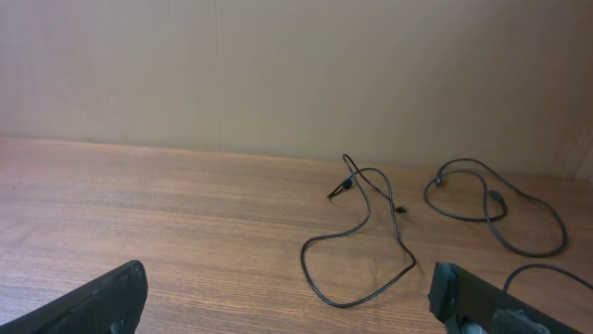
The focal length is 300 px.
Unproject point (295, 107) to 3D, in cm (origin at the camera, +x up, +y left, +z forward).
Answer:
(11.9, -0.3, 60.2)

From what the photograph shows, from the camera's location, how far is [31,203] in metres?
0.449

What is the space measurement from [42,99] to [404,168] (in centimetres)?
78.8

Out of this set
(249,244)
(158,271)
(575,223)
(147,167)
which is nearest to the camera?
(158,271)

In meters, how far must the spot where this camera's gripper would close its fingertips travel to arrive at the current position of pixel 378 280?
0.277

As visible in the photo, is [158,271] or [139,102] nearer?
[158,271]

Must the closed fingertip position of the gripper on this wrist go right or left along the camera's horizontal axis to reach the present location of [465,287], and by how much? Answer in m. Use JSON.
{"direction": "right", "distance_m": 0.046}

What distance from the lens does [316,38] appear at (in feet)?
1.787

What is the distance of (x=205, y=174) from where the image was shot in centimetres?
55.2

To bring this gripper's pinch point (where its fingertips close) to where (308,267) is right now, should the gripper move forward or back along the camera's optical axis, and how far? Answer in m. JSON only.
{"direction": "forward", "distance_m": 0.257}

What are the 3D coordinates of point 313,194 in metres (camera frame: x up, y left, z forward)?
(-0.047, -0.034, 0.503)

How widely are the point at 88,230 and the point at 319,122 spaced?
0.427 m

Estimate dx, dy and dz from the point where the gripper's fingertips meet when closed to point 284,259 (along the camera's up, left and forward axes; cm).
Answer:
(-7.7, 1.0, 26.8)

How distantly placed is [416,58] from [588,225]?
14.64 inches

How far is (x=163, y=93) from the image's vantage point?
0.616 metres

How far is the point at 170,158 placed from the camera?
60.9 cm

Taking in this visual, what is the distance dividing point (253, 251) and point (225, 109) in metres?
0.344

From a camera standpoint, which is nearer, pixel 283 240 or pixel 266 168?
pixel 283 240

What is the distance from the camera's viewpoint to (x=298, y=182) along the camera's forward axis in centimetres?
53.9

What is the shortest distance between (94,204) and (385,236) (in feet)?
1.417

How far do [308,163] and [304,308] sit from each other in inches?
13.46

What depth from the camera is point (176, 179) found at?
53.0 cm

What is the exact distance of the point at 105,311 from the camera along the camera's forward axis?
0.243 ft

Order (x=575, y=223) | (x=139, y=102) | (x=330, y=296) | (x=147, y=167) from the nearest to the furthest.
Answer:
(x=330, y=296) → (x=575, y=223) → (x=147, y=167) → (x=139, y=102)

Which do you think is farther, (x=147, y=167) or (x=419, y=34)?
(x=147, y=167)

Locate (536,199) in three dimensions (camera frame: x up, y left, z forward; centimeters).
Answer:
(-5.6, -41.8, 51.2)

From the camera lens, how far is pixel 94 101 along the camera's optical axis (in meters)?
0.639
